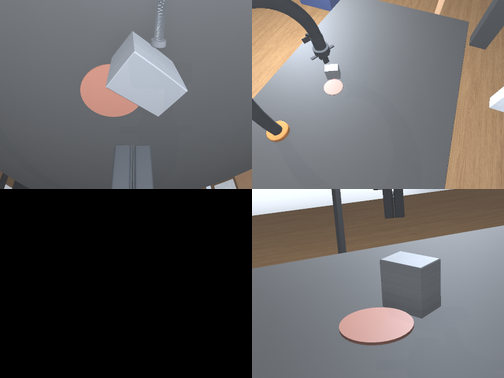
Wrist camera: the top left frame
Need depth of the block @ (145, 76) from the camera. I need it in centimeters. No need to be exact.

Approximately 14cm

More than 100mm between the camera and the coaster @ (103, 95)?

Yes

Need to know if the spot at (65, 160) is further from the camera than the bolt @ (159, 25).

Yes

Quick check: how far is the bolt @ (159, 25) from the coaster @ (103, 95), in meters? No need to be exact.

Approximately 0.13m

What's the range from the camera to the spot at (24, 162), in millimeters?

Approximately 414mm

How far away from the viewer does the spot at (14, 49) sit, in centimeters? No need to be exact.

Approximately 19cm

